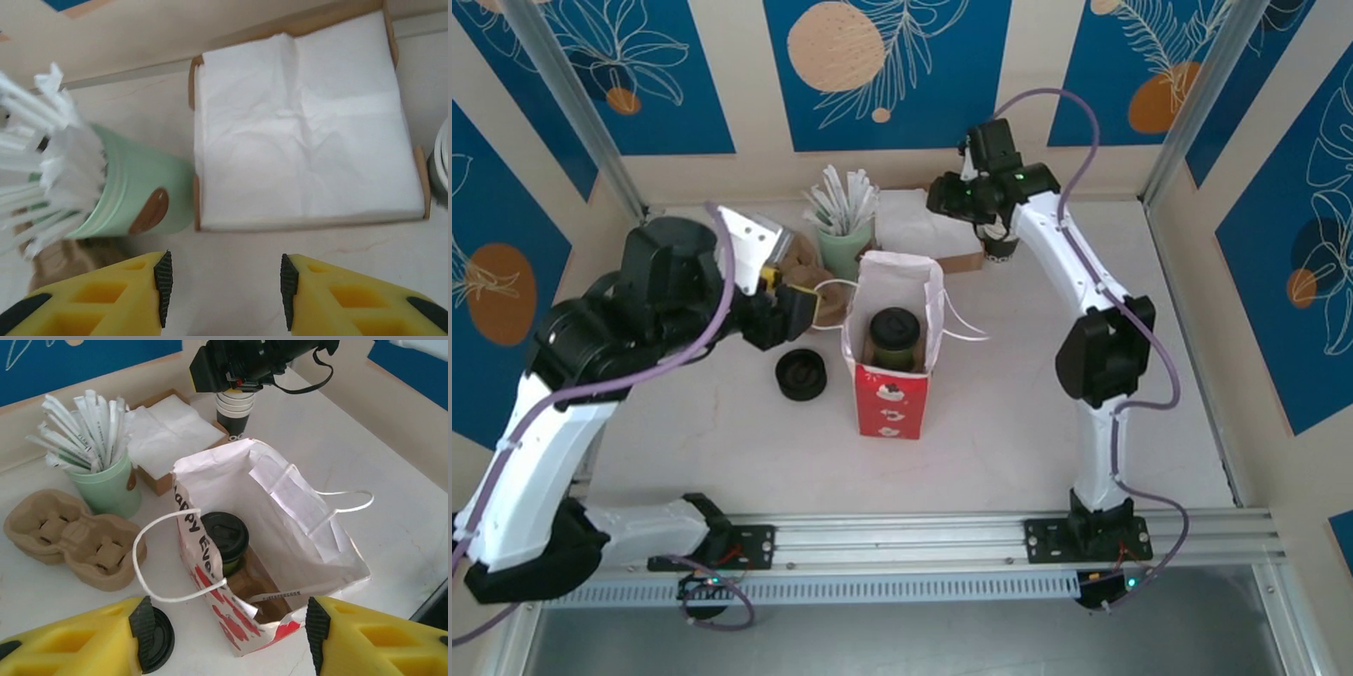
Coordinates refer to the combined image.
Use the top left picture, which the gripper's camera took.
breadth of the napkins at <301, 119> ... 21.2 cm
